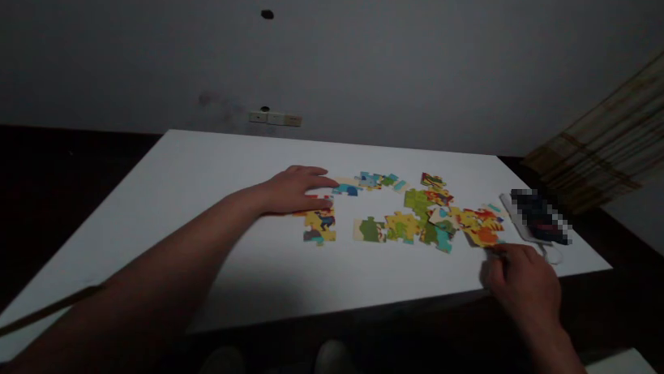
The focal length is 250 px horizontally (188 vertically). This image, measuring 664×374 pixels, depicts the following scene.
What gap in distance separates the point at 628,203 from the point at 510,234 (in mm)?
1653

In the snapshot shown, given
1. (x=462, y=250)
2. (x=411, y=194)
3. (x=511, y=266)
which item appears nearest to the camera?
(x=511, y=266)

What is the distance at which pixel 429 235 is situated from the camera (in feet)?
1.53

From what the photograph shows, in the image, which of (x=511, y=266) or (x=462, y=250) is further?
(x=462, y=250)

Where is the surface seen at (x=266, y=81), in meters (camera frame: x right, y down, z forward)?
(-0.307, -0.644, 1.144)

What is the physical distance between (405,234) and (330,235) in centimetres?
13.4

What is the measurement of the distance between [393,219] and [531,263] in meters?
0.23

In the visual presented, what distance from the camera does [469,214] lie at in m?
0.52

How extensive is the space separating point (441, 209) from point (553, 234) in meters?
0.24

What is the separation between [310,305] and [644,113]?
218.1cm

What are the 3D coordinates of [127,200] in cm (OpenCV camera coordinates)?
(-30.6, 1.9, 46.1)

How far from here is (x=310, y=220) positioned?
0.46 meters

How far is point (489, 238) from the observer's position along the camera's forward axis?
479mm

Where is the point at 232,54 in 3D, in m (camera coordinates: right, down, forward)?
(-0.430, -0.747, 1.045)

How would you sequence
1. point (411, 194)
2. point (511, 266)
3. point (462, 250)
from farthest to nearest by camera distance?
1. point (411, 194)
2. point (462, 250)
3. point (511, 266)

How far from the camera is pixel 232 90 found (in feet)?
3.83

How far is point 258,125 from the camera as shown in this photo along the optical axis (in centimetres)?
135.4

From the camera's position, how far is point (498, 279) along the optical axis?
38.3cm

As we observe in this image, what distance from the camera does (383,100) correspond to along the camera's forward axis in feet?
4.37

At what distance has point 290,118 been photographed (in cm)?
131.3

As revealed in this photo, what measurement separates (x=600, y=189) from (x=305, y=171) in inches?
81.11
